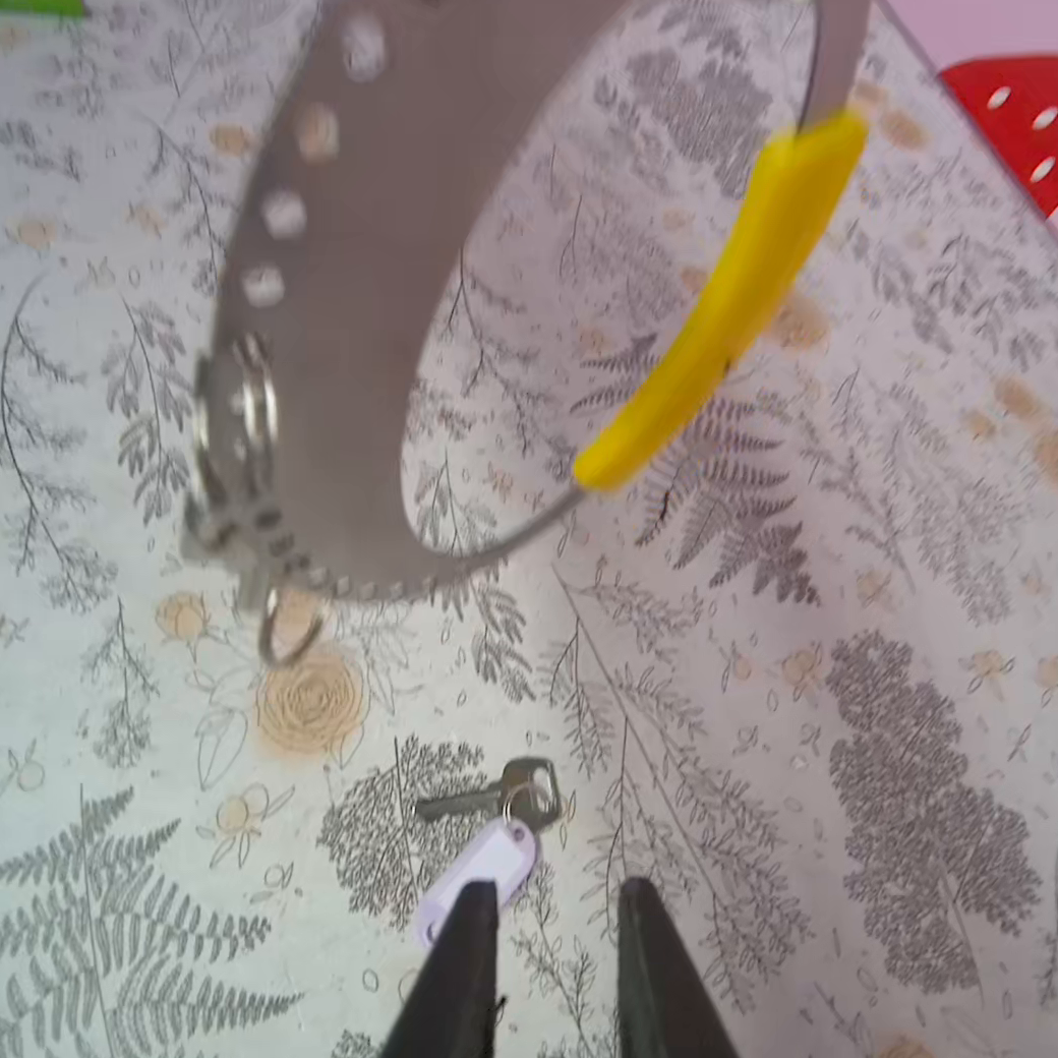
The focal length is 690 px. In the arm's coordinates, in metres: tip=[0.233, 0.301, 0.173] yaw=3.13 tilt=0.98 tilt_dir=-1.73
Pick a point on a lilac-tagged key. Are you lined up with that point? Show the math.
Lilac-tagged key: at (494, 858)
Spot straight below the gripper: (448, 928)
Offset right in the picture ≈ 0.015 m
Offset up in the picture ≈ 0.020 m
Picture right, in the arm's axes = (cos(yaw), sin(yaw)) = (cos(3.13), sin(3.13)) = (-1.000, 0.012)
Picture up, in the arm's axes = (-sin(yaw), cos(yaw)) = (-0.012, -1.000)
Move = offset right × picture right + offset up × picture up = 0.015 × (-1.000, 0.012) + 0.020 × (-0.012, -1.000) = (-0.015, -0.020) m
New position = tip + move = (0.233, 0.301) + (-0.015, -0.020) = (0.218, 0.281) m
Length of the move = √((-0.015)² + (-0.020)²) = 0.025 m
Lined up (within 0.02 m)? 0.025 ≥ 0.02, so no
